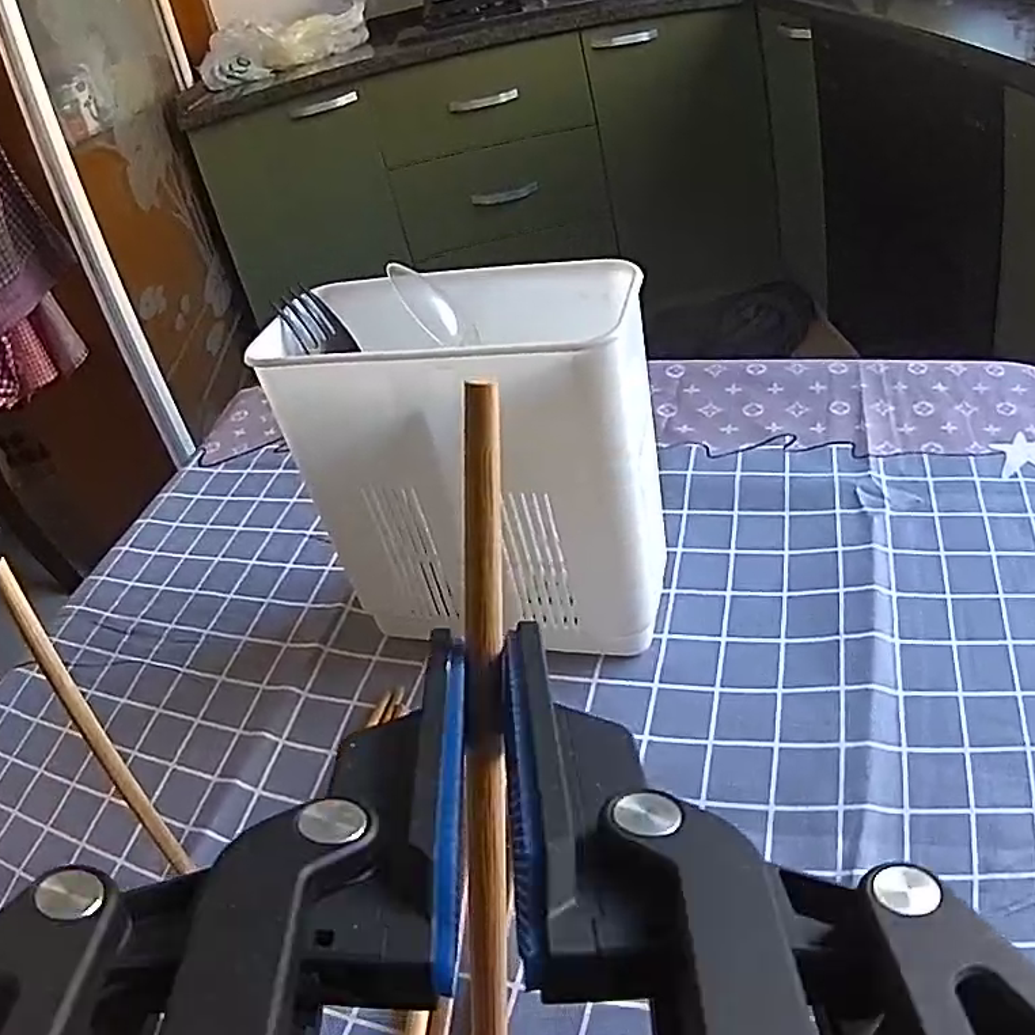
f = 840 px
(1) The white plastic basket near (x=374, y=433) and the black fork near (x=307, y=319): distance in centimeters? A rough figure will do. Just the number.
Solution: 7
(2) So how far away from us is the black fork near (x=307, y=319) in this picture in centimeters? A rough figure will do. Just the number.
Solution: 34
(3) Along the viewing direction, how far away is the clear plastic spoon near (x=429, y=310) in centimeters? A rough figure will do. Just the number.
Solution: 33
